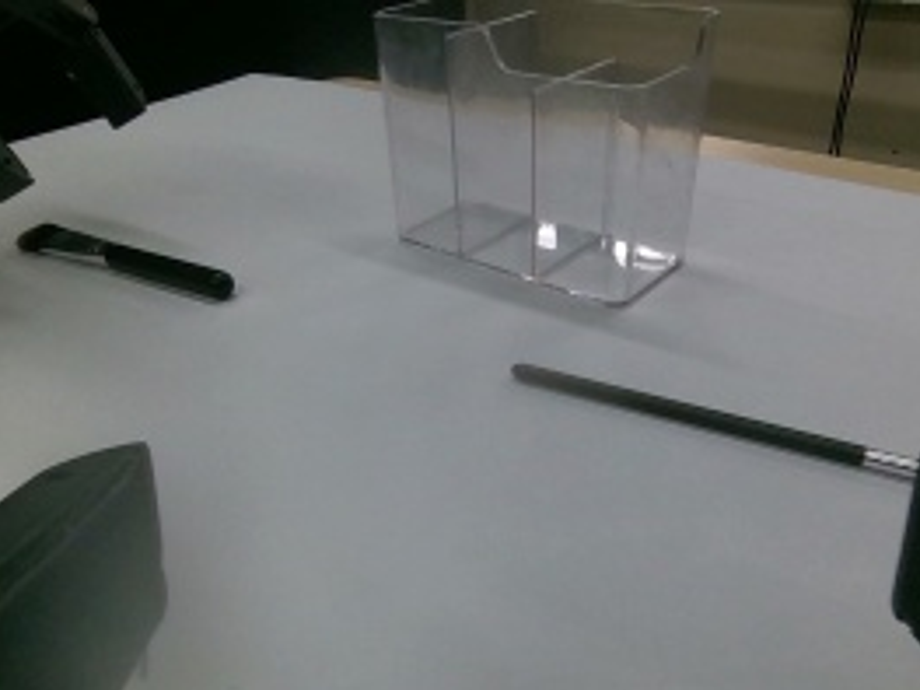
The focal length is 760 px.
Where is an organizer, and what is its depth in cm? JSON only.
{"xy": [543, 92], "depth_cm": 27.5}
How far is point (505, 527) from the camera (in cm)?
21.1
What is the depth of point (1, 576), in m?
0.059
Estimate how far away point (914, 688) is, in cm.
16.4
